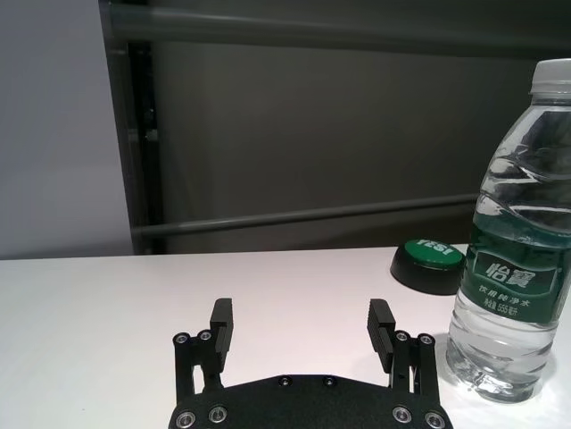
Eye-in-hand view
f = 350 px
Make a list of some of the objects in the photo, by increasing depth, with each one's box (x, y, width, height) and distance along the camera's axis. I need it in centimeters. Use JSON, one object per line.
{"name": "clear plastic water bottle", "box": [446, 59, 125, 343], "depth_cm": 22.4}
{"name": "green and black button", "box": [391, 240, 74, 55], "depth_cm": 37.8}

